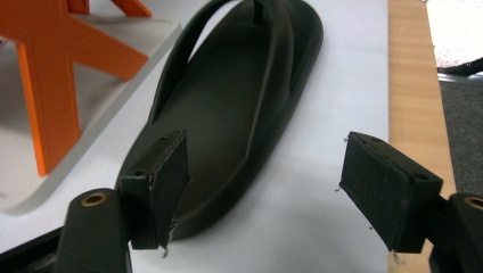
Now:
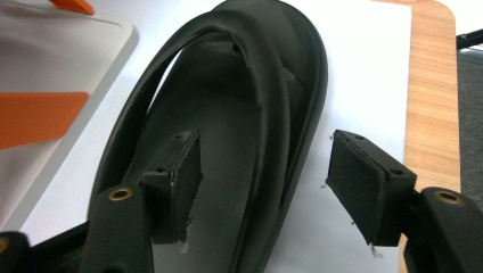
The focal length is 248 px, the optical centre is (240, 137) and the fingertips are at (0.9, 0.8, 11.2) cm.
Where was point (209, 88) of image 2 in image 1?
[235, 44]
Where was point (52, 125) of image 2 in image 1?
[124, 68]
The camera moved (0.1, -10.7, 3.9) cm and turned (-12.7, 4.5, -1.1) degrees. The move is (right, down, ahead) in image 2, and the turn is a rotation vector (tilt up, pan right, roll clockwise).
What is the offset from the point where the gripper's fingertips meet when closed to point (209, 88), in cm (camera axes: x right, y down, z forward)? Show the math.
Match in image 1: (235, 44)
Lens distortion: small
Without the rotation = (235, 44) rotated by (12.7, -4.5, 1.1) degrees = (216, -27)
Shift in y = -27 - 88 = -115 px
Pixels from centre = -27 - 137 = -164 px
Depth = (focal length * move down - pixels from centre * move ahead) / shift = (248 * (-10.7) - (-164) * 3.9) / (-115) = (-2653.6 - (-639.6)) / (-115) = -2014 / (-115) = 17.5 cm
Right of the camera = (x - centre x) * depth / focal length = (209 - 240) * 17.5 / 248 = -2.2 cm
Down from the camera = (y - centre y) * depth / focal length = (88 - 137) * 17.5 / 248 = -3.5 cm
Offset = (right, down, depth) - fingertips = (-2.2, -3.5, 17.5) - (0.9, 0.8, 11.2) = (-3.1, -4.3, 6.3) cm
Is that point where the fingertips would close? no
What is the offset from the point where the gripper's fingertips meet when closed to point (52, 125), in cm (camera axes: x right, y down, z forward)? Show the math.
Match in image 1: (124, 68)
Lens distortion: small
Without the rotation = (124, 68) rotated by (12.7, -4.5, 1.1) degrees = (88, -4)
Shift in y = -4 - 125 = -129 px
Pixels from centre = -4 - 137 = -141 px
Depth = (focal length * move down - pixels from centre * move ahead) / shift = (248 * (-10.7) - (-141) * 3.9) / (-129) = (-2653.6 - (-549.9)) / (-129) = -2103.7 / (-129) = 16.3 cm
Right of the camera = (x - centre x) * depth / focal length = (52 - 240) * 16.3 / 248 = -12.4 cm
Down from the camera = (y - centre y) * depth / focal length = (125 - 137) * 16.3 / 248 = -0.8 cm
Offset = (right, down, depth) - fingertips = (-12.4, -0.8, 16.3) - (0.9, 0.8, 11.2) = (-13.3, -1.6, 5.1) cm
Is that point where the fingertips would close? no
